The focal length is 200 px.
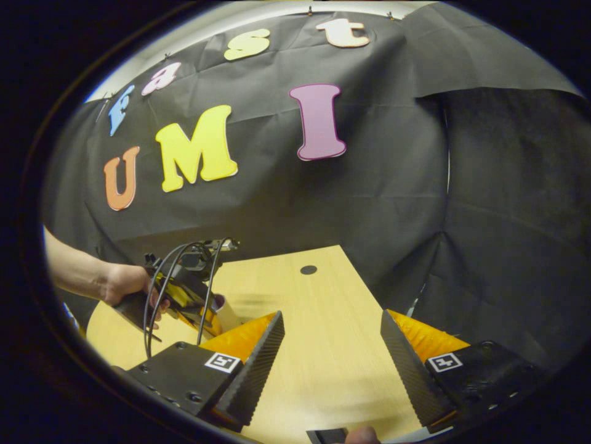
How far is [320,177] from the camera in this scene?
666 millimetres

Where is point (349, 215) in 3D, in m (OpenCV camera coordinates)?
(0.192, -0.029, 0.708)

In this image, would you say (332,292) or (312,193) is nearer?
(332,292)

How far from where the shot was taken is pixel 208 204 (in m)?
0.711

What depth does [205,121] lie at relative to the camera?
606 millimetres

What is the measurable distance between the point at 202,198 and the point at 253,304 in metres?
0.472

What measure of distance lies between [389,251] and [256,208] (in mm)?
554

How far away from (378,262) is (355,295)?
371 millimetres

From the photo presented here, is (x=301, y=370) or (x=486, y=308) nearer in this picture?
(x=301, y=370)

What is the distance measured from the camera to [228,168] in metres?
0.673

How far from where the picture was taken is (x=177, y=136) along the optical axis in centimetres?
62.0

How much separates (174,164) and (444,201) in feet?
3.596

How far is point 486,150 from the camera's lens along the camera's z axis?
1.322 feet

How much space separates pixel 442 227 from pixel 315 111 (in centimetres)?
71.9

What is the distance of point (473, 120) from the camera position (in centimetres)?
41.2

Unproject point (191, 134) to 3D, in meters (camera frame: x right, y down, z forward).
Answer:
(-0.410, -0.381, 0.628)

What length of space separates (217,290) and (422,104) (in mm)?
1049

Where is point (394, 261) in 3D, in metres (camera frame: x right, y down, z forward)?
(0.418, 0.186, 0.768)

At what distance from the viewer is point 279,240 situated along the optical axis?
2.456 feet

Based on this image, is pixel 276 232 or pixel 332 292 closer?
pixel 332 292

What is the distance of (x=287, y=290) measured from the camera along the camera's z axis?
532mm
